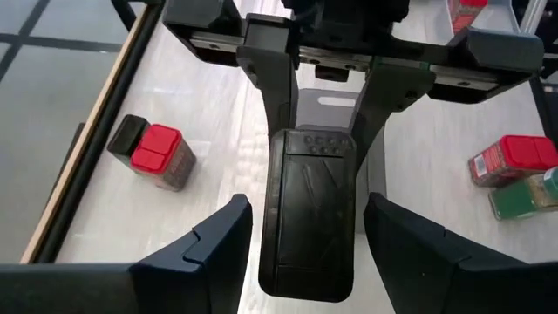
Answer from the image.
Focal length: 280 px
In this image, the depth of the red-topped jar at (157, 157) is roughly 13.9 inches.
From the viewpoint of this photo, the spot at (73, 78) is 61.8 inches away.
With the spot at (101, 143) set to zero depth, the spot at (60, 149) sits at 37.3 inches.
The z-distance from the camera to the spot at (203, 137) is 18.1 inches.
The estimated depth of the spot at (321, 114) from the camera is 17.1 inches.
The z-distance from the camera to the spot at (302, 105) is 16.6 inches.
The spot at (363, 237) is at a depth of 15.5 inches.
